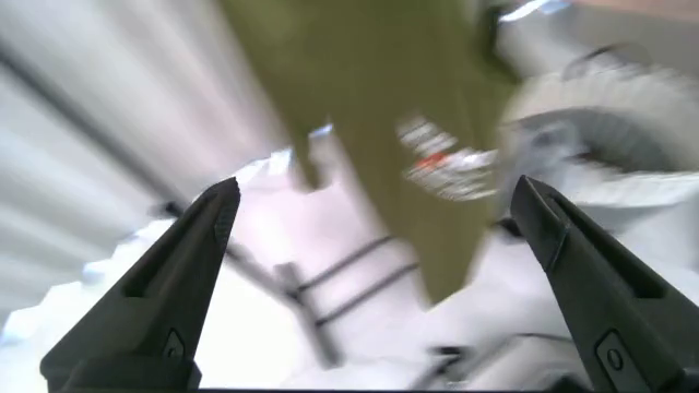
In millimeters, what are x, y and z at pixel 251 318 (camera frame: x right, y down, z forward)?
(-343, 433, 1259)

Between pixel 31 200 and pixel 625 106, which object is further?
pixel 31 200

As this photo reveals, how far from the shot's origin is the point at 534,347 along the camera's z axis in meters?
1.015

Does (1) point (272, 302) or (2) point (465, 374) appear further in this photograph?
(1) point (272, 302)

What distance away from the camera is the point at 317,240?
1360 millimetres

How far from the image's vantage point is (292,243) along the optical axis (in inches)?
54.22

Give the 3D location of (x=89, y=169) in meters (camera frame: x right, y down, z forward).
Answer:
(-0.904, -0.096, 1.221)

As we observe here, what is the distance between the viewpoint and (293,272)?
4.304 ft

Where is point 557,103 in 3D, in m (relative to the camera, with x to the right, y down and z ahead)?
(0.605, -0.272, 1.015)

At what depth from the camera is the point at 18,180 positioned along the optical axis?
44.19 inches

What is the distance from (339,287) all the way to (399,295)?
0.210 m

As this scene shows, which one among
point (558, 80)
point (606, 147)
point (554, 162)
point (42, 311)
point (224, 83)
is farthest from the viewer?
point (42, 311)

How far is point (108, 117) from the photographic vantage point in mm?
1141

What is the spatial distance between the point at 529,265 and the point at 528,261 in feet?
0.047

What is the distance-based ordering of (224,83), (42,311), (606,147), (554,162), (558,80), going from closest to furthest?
(554,162)
(558,80)
(606,147)
(224,83)
(42,311)

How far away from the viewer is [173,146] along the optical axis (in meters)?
1.358

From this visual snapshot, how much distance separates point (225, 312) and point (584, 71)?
1358 millimetres

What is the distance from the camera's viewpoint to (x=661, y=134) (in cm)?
92.2

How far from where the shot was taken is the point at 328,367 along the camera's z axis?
111.1cm

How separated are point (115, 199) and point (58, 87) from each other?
1.610 feet

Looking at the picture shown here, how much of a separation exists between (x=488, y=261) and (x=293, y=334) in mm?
700

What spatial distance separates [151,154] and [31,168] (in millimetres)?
349

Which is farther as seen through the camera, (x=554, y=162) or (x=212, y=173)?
(x=212, y=173)
